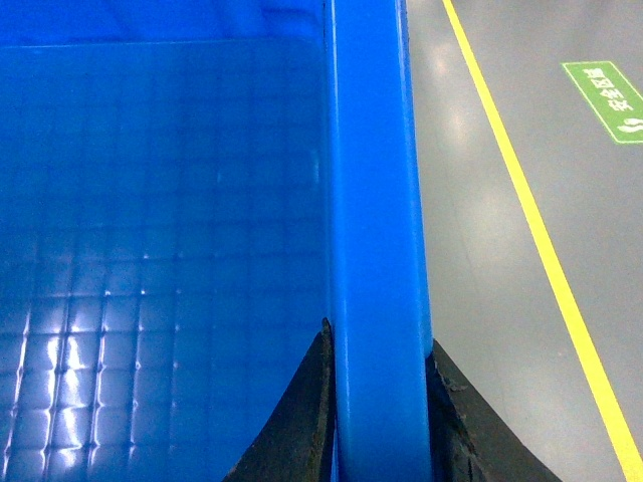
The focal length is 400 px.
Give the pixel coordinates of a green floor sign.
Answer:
(607, 99)

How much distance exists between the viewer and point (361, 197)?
3.05 inches

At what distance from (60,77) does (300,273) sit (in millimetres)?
204

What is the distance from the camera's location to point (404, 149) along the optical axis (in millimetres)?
79

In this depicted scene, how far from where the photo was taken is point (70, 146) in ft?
0.83

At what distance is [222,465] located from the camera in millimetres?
209

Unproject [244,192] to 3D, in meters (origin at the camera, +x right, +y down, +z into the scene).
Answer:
(-0.052, -0.035, 0.247)

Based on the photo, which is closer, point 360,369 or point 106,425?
point 360,369

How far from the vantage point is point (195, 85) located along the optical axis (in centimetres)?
26.0

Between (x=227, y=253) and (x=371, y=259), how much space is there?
0.18m

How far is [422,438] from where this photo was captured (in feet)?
0.23

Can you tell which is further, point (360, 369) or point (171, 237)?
point (171, 237)

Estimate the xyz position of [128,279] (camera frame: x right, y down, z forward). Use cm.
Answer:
(-11.8, 1.8, 23.5)

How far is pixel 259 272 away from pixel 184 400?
8.1cm

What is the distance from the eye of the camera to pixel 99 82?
0.26 m

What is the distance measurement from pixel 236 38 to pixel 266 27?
0.02 meters

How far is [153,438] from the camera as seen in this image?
21.3 centimetres
